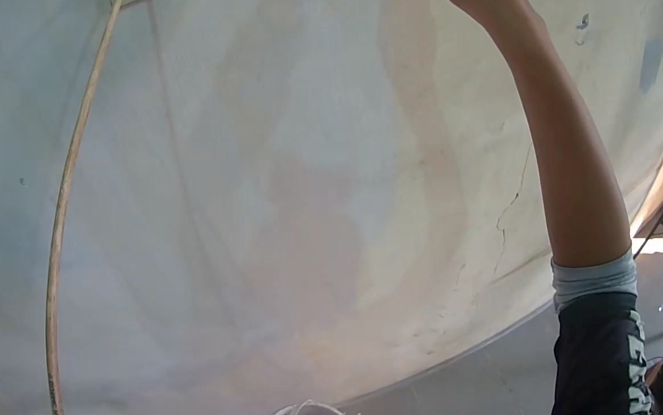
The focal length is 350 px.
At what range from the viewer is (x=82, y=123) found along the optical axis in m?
0.170

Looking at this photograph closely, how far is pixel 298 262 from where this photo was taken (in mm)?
603

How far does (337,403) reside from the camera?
1255mm

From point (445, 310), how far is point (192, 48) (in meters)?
0.947

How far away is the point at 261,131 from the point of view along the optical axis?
16.70 inches

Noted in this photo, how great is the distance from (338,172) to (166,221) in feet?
0.869

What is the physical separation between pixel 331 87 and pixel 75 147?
0.316 metres

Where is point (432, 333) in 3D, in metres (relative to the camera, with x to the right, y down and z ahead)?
(0.336, 0.427, 1.074)

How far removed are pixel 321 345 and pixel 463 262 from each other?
40.3 cm

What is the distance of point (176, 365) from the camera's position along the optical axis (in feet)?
2.462

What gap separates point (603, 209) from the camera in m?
0.216

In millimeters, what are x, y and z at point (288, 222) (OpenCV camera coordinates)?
(-66, 23, 534)

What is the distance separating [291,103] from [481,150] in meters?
0.358

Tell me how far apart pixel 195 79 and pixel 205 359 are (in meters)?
0.680

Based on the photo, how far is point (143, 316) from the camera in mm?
606

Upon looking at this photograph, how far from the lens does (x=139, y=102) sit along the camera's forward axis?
0.344m

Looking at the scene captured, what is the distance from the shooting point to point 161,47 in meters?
0.313

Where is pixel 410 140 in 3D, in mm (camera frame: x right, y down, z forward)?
(120, -99, 507)
